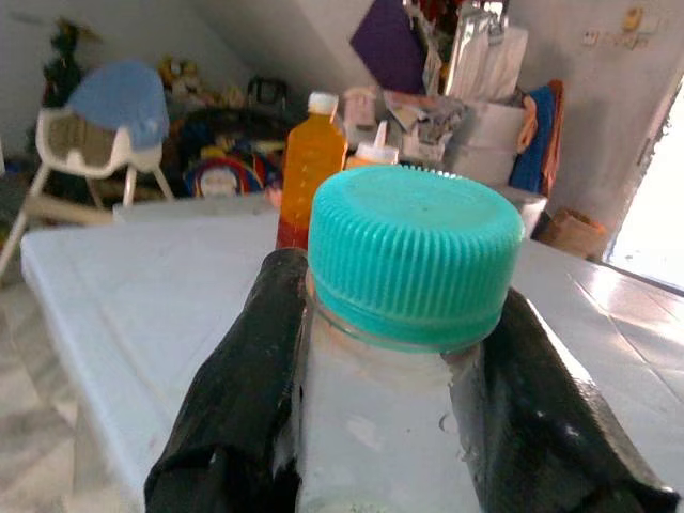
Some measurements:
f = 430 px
How far does the teal-capped bottle @ [410, 258] lie from the point of view of this shot?
5.8 cm.
ok so pixel [56, 401] and pixel [382, 173], which one is further away from the camera in this shot
Pixel [56, 401].
From the camera, how far is pixel [309, 270]?
7.5 cm.
Which is the more faraway one, pixel [606, 277] or pixel [224, 278]?
Pixel [606, 277].
Which one is farther, camera-wise: pixel [288, 325] or pixel [144, 466]?
Pixel [144, 466].
In the actual world, pixel [606, 277] is how far from pixel [288, 325]?
76.8 cm.
